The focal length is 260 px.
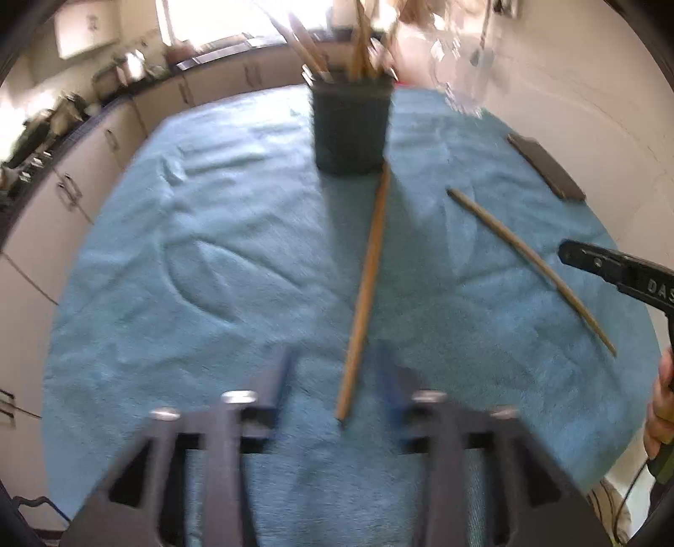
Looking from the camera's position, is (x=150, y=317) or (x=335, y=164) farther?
(x=335, y=164)

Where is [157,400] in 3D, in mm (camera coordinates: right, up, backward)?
(-116, -79, -127)

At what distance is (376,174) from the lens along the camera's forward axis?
24.7 cm

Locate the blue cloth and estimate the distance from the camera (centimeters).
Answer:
(211, 261), 18.7 centimeters

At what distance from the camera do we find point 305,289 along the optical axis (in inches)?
6.85

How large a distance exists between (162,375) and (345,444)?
0.408ft

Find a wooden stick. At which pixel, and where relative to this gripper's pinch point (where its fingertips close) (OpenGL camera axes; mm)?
(365,290), offset (21, 28, -42)

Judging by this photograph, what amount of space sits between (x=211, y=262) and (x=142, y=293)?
0.069 metres

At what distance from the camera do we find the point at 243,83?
103.3cm

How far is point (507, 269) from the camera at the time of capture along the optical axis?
182 mm

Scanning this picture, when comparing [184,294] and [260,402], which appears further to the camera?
[184,294]

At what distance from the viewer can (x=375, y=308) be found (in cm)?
16.6

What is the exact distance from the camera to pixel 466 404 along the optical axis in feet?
0.420

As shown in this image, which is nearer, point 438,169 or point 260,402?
point 260,402

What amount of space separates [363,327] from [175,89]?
1.589 meters

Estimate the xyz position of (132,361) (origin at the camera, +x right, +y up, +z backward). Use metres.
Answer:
(-0.148, -0.059, -0.139)

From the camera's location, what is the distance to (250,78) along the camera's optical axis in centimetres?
101.5

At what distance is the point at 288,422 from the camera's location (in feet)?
0.416

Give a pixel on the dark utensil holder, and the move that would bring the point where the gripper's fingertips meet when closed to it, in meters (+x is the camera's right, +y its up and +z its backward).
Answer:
(350, 126), offset (0.013, 0.166, -0.063)

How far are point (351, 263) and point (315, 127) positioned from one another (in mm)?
136
